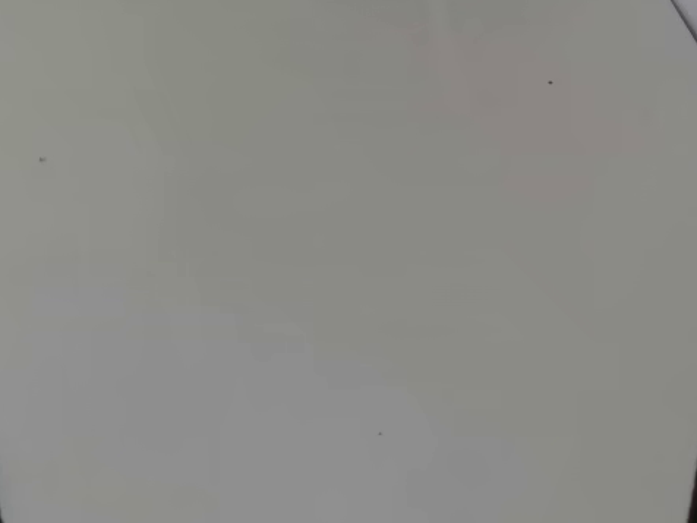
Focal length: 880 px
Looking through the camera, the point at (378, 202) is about 49 centimeters away.
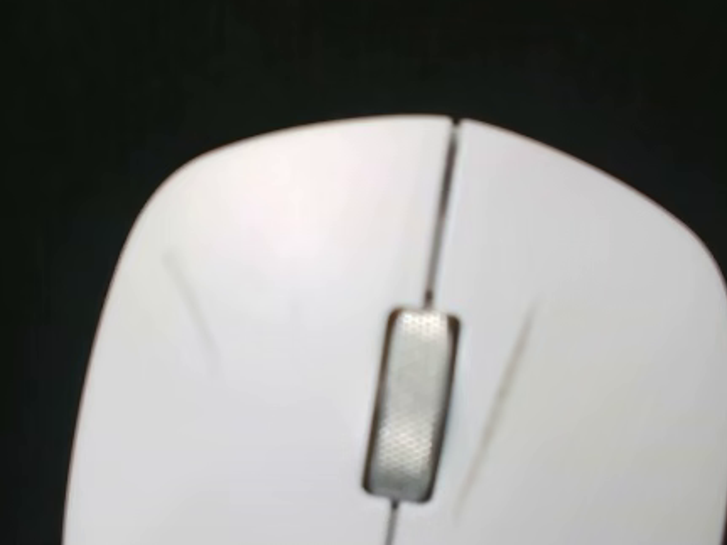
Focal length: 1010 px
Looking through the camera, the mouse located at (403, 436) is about 8 centimeters away.
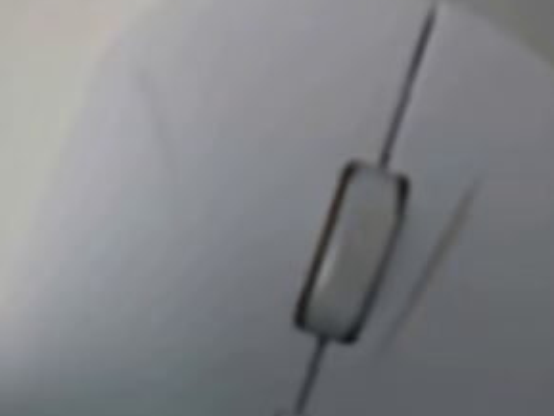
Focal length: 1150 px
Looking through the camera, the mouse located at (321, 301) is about 11 centimeters away.
